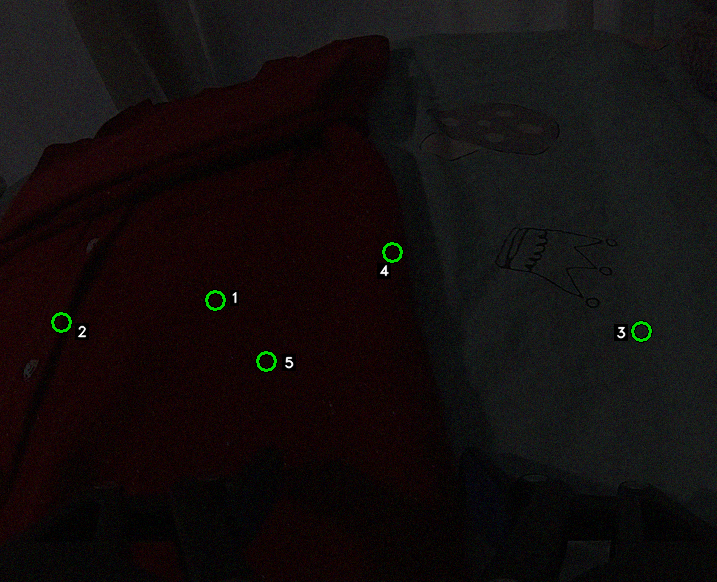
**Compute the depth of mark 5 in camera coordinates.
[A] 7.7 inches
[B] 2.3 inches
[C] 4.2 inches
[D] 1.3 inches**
[A]

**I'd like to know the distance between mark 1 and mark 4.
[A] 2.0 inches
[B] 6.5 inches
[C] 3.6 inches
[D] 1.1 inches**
[C]

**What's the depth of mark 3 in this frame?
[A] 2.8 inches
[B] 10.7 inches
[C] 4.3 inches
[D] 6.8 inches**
[D]

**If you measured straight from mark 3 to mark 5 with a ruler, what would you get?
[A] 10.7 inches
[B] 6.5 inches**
[B]

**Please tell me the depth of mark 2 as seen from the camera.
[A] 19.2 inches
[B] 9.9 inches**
[B]

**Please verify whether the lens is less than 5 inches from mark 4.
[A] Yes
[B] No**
[B]

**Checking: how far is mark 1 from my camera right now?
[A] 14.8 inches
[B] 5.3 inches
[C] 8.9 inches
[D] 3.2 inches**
[C]

